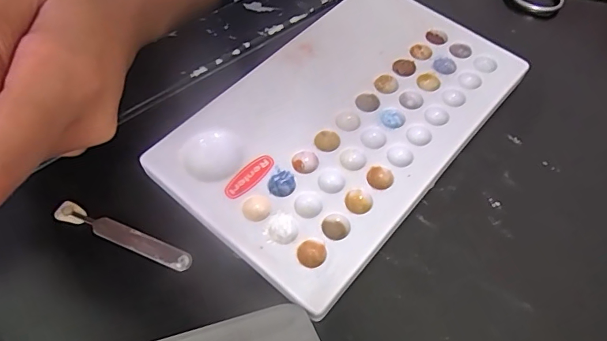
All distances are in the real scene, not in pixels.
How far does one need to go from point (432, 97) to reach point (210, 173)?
0.331ft

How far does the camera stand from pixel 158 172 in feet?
0.57

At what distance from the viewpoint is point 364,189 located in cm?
16.9

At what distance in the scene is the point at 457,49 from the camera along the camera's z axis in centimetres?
21.1

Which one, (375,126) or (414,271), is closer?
(414,271)

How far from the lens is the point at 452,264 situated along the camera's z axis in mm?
165

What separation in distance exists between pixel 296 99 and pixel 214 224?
0.07 meters

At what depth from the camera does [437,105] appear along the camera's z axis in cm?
19.1

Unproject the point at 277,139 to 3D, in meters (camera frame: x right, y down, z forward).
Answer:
(-0.010, -0.013, 0.181)

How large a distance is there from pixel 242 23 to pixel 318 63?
0.175 feet

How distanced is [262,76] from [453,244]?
10.9cm

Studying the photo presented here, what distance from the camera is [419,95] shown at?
19.4 centimetres

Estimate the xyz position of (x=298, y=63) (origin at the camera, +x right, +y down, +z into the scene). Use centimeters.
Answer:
(-0.2, -5.0, 20.4)

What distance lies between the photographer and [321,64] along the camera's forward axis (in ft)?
0.67

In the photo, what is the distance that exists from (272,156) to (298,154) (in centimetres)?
1.1

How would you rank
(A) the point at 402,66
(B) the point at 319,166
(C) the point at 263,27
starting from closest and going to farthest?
(B) the point at 319,166, (A) the point at 402,66, (C) the point at 263,27

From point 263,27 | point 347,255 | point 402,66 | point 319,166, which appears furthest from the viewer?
point 263,27

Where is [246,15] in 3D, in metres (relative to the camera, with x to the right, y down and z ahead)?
(-0.030, -0.081, 0.233)

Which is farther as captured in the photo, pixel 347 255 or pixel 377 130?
pixel 377 130

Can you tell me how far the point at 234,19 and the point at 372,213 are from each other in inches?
5.13

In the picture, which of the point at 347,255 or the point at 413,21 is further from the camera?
the point at 413,21

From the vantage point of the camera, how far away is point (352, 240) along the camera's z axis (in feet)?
0.52

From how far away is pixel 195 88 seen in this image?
21.0cm
